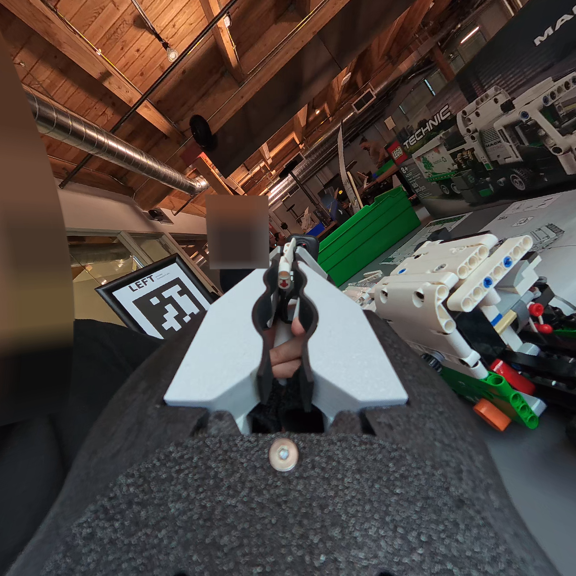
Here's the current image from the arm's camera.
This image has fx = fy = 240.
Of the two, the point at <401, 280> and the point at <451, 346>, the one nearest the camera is the point at <451, 346>.
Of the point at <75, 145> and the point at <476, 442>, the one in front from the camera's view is the point at <476, 442>.
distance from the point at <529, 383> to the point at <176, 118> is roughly 471.3 cm
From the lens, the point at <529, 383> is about 13.3 cm away.
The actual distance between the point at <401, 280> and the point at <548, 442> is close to 10.8 cm.
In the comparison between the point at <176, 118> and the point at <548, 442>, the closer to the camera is the point at <548, 442>.
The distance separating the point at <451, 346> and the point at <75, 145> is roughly 288.2 cm.
